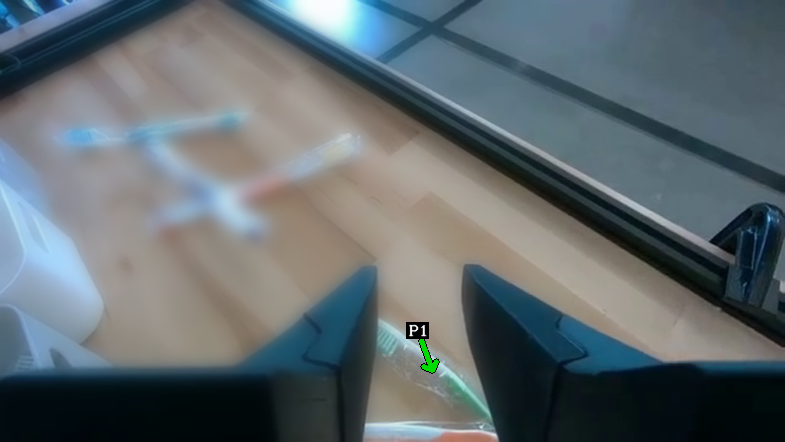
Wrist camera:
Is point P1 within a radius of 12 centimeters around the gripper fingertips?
No.
